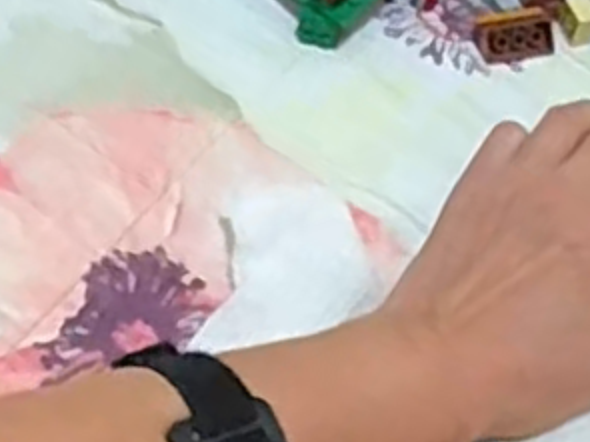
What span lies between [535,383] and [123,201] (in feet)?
0.563

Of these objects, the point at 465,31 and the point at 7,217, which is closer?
the point at 7,217

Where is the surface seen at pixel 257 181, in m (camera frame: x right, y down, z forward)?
(-0.015, -0.016, 0.465)

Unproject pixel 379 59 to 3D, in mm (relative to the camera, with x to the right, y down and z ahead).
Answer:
(36, -69, 507)

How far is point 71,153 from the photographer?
1.565ft

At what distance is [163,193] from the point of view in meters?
0.468

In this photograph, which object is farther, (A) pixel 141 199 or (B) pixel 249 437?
(A) pixel 141 199

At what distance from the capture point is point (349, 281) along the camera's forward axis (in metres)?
0.449

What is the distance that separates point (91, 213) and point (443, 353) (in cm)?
14.9

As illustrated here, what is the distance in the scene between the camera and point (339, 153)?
47.7cm

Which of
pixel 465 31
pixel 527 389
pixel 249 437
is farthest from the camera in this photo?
pixel 465 31

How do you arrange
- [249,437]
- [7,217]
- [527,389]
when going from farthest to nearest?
[7,217], [527,389], [249,437]

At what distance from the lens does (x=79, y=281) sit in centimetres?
44.6

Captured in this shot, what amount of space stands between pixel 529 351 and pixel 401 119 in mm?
123

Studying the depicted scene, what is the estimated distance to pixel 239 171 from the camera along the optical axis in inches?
18.49

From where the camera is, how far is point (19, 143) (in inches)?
18.77

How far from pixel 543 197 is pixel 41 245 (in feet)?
0.618

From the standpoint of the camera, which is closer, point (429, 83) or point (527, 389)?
point (527, 389)

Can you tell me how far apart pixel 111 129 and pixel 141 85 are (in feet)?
0.078

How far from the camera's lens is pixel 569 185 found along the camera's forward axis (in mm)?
435

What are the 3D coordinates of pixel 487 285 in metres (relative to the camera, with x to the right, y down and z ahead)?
(0.067, 0.022, 0.417)

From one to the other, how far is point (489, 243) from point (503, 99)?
0.095 metres

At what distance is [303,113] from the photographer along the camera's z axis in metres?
0.487
